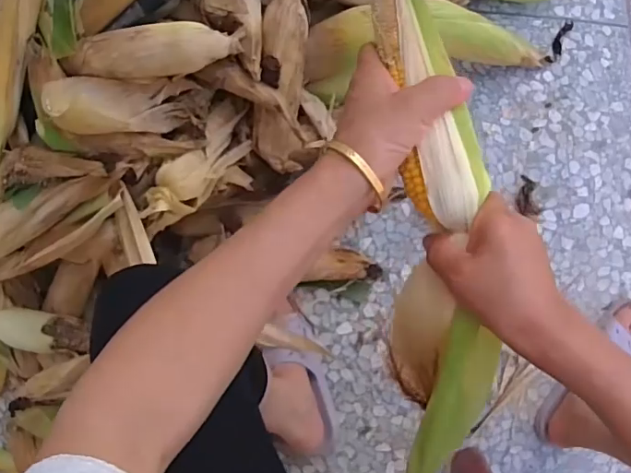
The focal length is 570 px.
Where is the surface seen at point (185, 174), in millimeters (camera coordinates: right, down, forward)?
(-158, -74, 672)

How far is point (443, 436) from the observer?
15.96 inches

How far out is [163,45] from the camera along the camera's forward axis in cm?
59.7

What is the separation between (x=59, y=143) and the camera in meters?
0.582

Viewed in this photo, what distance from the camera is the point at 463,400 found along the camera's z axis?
0.404 meters

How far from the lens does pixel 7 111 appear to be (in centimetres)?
58.6

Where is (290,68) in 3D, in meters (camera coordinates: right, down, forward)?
(-0.035, -0.205, 0.677)

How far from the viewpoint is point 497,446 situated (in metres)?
0.774

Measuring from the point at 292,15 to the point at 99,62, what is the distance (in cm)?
23.5

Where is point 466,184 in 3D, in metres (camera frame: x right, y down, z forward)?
(0.101, -0.036, 0.375)

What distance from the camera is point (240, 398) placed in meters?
0.431

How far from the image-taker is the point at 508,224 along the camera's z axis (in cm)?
36.8

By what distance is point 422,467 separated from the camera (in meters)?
0.411
